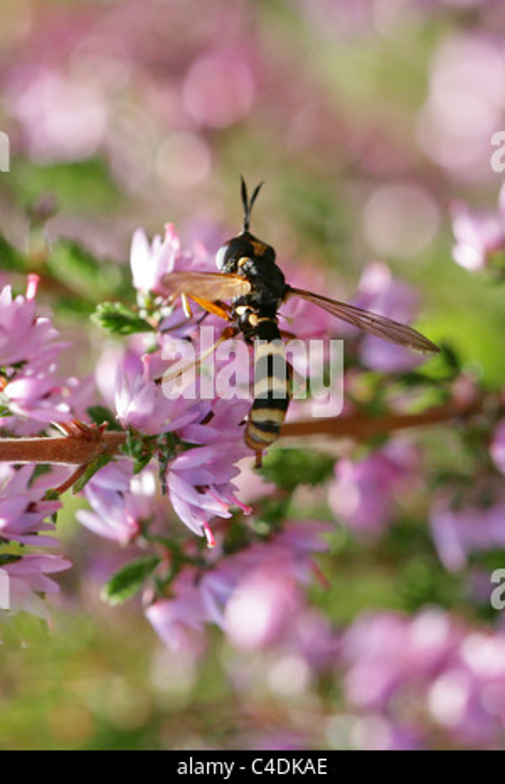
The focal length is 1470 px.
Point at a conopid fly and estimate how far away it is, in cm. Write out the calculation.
Position in the image: (261, 318)
Endpoints: (217, 251), (426, 352)
Span in pixels = √((426 − 217)² + (352 − 251)²) = 232 px
True span ≈ 1.1 cm
Depth = focal length × true span ÷ span in pixels = 1470 × 1.1 ÷ 232 = 7.0 cm
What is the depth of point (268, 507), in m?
0.081
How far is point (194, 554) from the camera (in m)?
0.079
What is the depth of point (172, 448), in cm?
6.8
